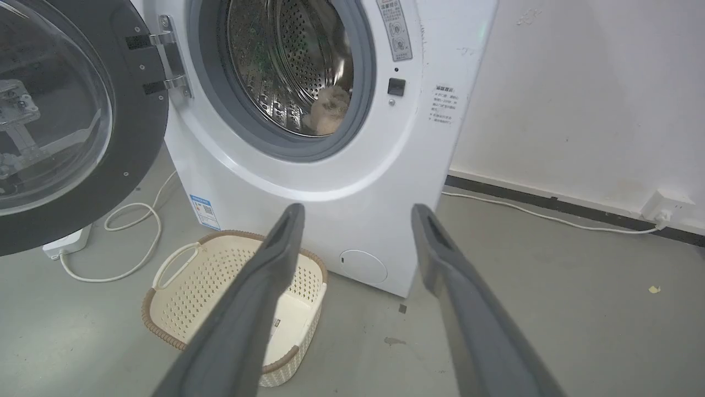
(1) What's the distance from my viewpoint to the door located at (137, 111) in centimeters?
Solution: 45.9
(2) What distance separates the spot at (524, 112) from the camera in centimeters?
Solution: 79.2
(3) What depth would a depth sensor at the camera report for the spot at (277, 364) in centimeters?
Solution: 38.9
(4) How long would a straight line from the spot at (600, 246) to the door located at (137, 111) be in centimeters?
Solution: 123.8
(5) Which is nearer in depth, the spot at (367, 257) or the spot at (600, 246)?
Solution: spot at (367, 257)
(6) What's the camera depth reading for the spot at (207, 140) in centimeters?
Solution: 57.5
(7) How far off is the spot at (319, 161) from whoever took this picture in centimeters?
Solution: 50.6
